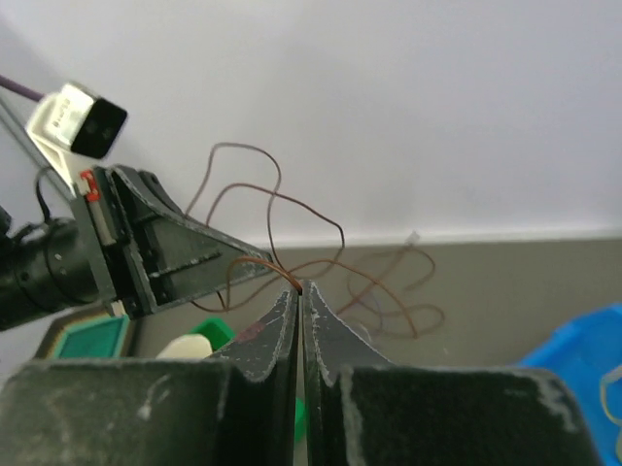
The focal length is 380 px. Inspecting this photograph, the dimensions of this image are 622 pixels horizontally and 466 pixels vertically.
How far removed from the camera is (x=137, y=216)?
0.252 m

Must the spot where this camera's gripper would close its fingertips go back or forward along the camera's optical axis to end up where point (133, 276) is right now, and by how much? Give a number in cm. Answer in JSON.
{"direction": "forward", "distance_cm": 9.6}

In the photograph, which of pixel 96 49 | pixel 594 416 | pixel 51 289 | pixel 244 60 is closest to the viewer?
pixel 51 289

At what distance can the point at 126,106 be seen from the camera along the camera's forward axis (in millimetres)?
726

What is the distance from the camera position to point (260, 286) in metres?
0.735

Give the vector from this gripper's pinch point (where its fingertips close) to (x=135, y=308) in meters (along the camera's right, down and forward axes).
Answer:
(-0.110, 0.027, 0.097)

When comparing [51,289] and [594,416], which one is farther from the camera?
[594,416]

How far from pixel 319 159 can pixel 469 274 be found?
32.6cm

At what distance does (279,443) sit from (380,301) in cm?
58.5

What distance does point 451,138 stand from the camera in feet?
1.989

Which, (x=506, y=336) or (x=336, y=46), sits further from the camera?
(x=336, y=46)

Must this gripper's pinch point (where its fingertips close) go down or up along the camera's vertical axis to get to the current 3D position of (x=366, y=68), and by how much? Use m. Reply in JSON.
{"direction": "up", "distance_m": 0.273}

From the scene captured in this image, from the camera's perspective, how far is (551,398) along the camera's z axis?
3.3cm

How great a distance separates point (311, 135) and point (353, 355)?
621 millimetres

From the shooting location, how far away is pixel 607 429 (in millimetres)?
406

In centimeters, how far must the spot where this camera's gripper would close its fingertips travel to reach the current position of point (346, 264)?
57.7

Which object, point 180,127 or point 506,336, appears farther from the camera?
point 180,127

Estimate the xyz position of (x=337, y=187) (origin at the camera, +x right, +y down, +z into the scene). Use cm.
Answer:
(5.1, -9.2, 72.3)

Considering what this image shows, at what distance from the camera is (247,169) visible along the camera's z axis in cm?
74.9

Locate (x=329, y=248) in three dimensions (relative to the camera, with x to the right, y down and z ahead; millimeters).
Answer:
(38, 24, 774)

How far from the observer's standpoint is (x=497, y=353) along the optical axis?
50.6 centimetres

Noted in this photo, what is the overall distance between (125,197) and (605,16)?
580 millimetres

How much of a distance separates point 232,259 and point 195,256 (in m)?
0.025

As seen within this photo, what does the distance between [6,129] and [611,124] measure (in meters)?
1.101

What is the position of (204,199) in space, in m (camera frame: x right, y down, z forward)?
(-0.232, -0.080, 0.832)

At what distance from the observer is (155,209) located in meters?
0.248

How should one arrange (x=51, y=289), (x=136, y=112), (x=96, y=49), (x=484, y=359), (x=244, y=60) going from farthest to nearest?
(x=136, y=112), (x=96, y=49), (x=244, y=60), (x=484, y=359), (x=51, y=289)
